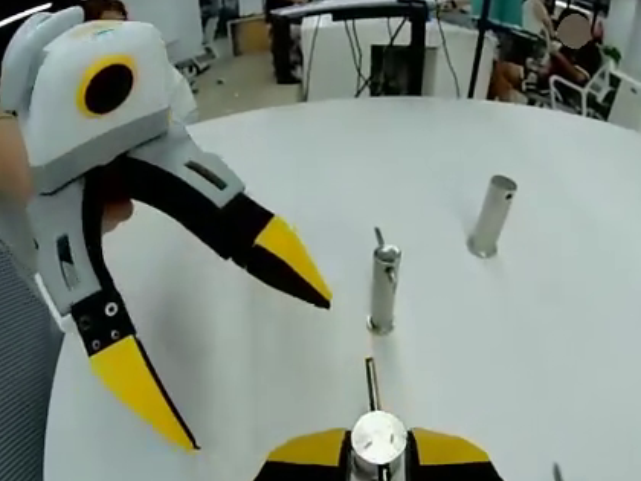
From the camera's viewpoint, is the point at (113,214) closer in than the point at (577,72)? yes
how far away is the point at (481,197) from the point at (467,402)
Answer in cm. 20.1 cm
Can you estimate how far the point at (577,72) is from the point at (330,35) (cm)? 156.1 cm
the depth at the point at (309,151) (cm)? 36.3 cm
Need depth of the point at (539,295) from the camera. Answer in cm. 19.4 cm
The point at (330,35) or the point at (467,402), which one's closer? the point at (467,402)
Range to the point at (481,197) (cm)? 28.1 cm
In the actual world, the point at (539,295) is how far from the point at (113,214) (cm)? 28.4 cm
